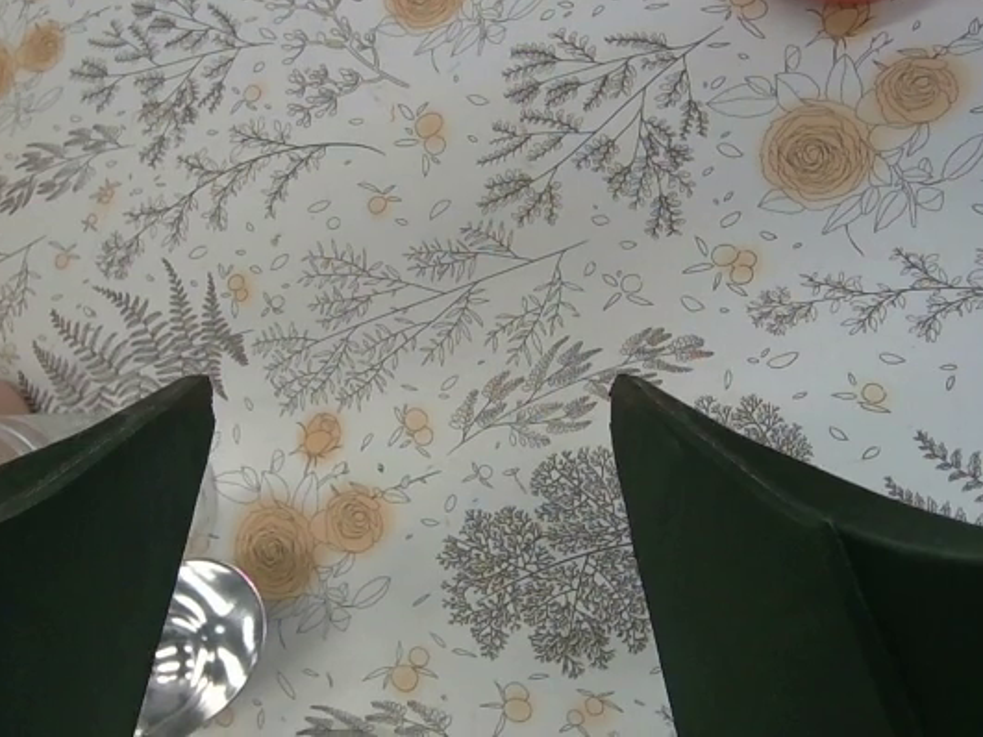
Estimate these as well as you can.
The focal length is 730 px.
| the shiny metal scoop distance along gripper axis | 1.5 centimetres. |
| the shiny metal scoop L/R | Left. |
